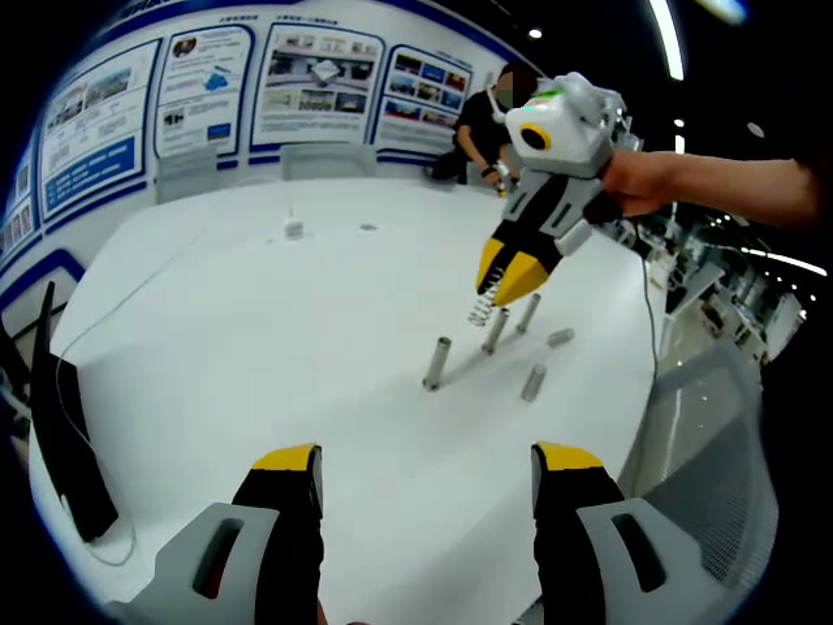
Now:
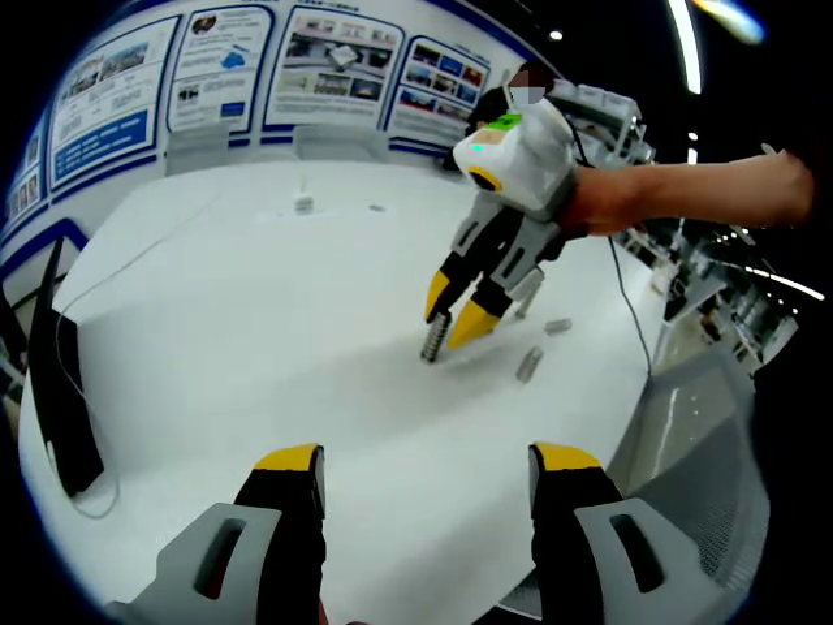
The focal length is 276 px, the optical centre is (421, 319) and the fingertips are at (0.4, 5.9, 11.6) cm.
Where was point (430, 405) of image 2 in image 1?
[437, 432]
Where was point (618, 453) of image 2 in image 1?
[628, 463]
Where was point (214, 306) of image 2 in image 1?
[212, 344]
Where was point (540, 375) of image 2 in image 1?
[546, 391]
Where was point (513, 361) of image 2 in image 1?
[517, 379]
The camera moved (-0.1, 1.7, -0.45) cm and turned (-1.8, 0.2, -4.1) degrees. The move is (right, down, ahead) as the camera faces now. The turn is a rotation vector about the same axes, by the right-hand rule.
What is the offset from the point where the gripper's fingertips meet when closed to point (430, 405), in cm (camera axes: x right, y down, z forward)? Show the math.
Match in image 1: (437, 432)
Lens distortion: too large to triangulate
Depth ≈ 22.7 cm
Right of the camera ≈ 0.7 cm
Down from the camera ≈ 7.4 cm
Offset = (right, down, depth) − fingertips = (0.7, 7.4, 22.7) − (0.4, 5.9, 11.6) = (0.3, 1.5, 11.1) cm
Between the fingers? no
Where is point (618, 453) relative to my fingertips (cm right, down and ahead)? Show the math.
Match in image 1: (628, 463)
Lens distortion: too large to triangulate
Depth ≈ 22.9 cm
Right of the camera ≈ 22.7 cm
Down from the camera ≈ 15.5 cm
Offset = (right, down, depth) − fingertips = (22.7, 15.5, 22.9) − (0.4, 5.9, 11.6) = (22.3, 9.6, 11.3) cm
Between the fingers? no
